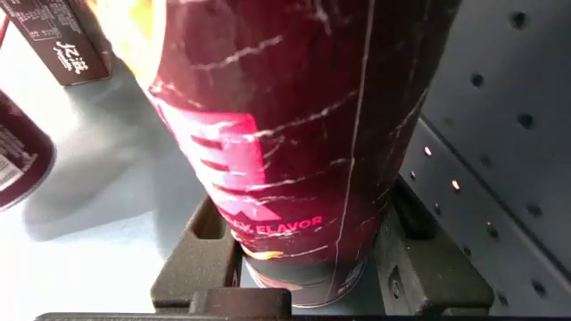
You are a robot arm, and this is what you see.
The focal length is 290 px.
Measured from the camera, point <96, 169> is 22.1 cm away.
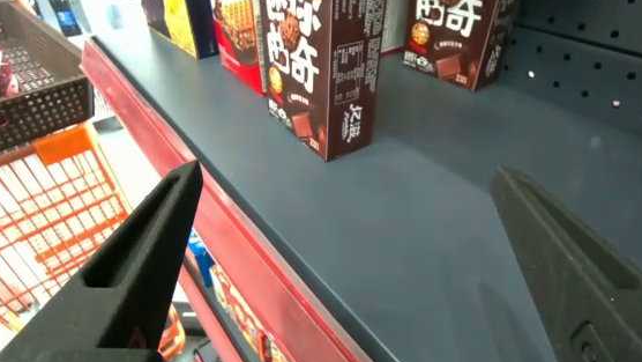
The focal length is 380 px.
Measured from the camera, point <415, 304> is 19.6 cm away.
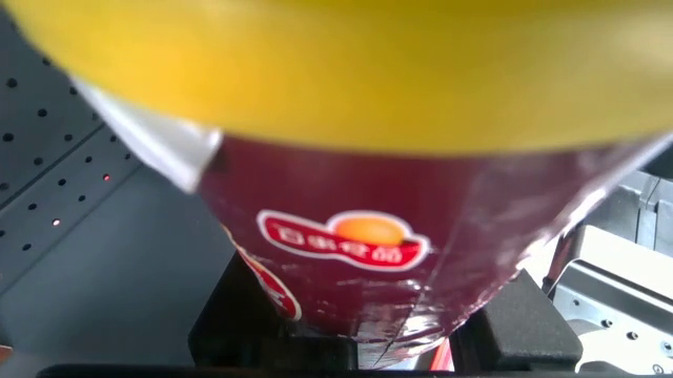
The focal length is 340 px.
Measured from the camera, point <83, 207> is 27.7 cm away.
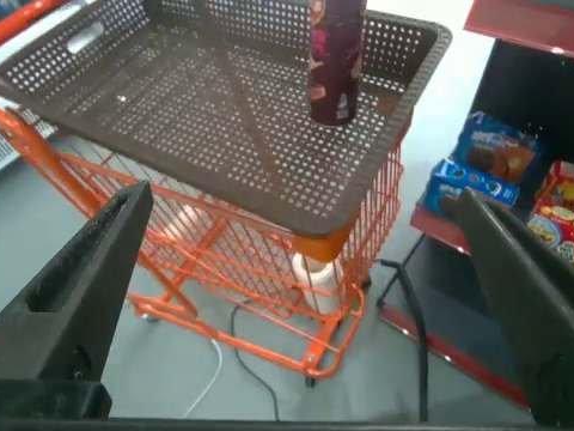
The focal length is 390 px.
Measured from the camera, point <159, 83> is 61.1 cm away.
